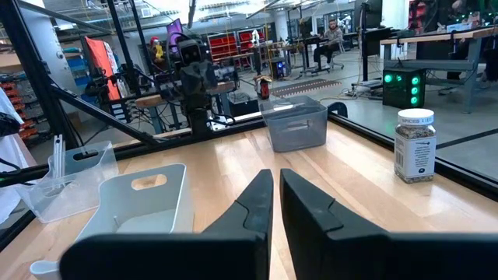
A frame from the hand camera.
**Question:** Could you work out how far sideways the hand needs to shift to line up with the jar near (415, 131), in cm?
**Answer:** right by 23.0

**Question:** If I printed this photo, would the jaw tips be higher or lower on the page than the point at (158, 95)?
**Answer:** lower

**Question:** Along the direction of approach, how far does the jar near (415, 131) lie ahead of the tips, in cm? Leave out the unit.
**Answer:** 25.0

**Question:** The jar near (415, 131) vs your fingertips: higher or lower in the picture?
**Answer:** higher

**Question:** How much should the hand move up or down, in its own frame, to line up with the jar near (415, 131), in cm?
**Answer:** down by 6.2

